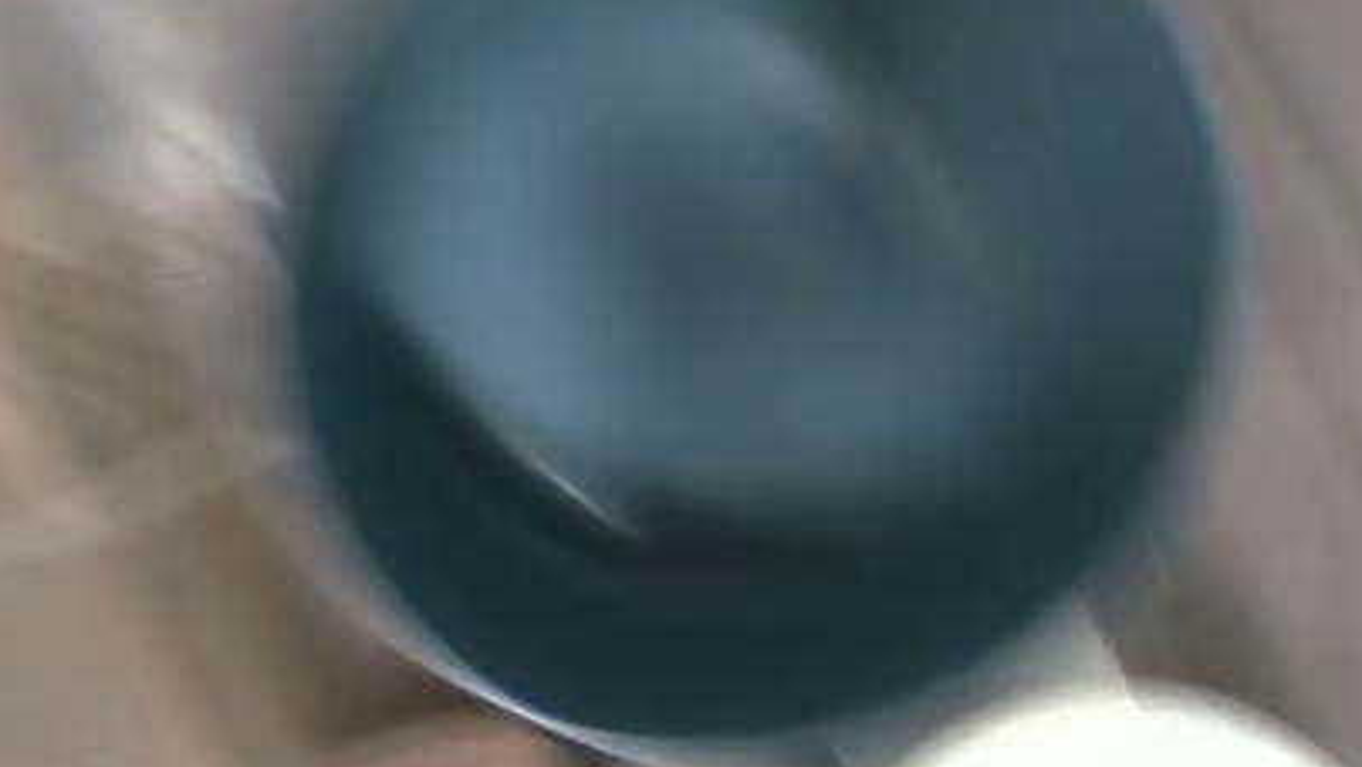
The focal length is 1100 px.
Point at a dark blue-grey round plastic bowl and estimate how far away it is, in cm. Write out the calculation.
Pixel: (728, 643)
Edges: (295, 315), (1221, 315)
Size in the image = 1221 - 295 = 926 px
True size ~ 24.2 cm
Distance = focal length * true size / size in the image = 1100 * 24.2 / 926 = 28.7 cm
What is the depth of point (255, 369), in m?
0.290
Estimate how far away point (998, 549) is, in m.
0.283
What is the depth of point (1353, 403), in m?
0.285
